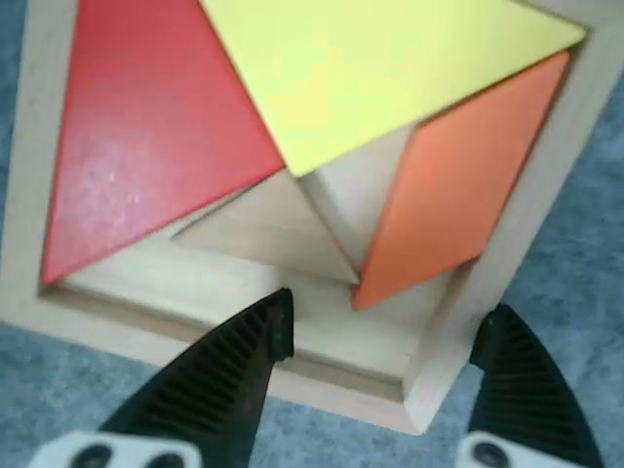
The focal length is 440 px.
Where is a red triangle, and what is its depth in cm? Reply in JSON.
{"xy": [146, 146], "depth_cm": 11.6}
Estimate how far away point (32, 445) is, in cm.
14.3
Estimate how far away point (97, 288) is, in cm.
13.6
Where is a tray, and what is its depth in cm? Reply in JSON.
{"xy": [467, 331], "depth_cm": 12.6}
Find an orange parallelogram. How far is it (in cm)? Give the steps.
Location: (459, 185)
Opposite edges: (403, 153), (506, 201)
Size in pixels = sqrt((506 - 403)^2 + (201 - 153)^2) = 114 px
Actual size ≈ 2.9 cm
Depth = focal length * actual size / size in pixels = 440 * 2.9 / 114 = 11.2 cm
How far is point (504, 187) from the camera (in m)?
0.112
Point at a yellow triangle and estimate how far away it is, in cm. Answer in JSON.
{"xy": [380, 67], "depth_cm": 10.5}
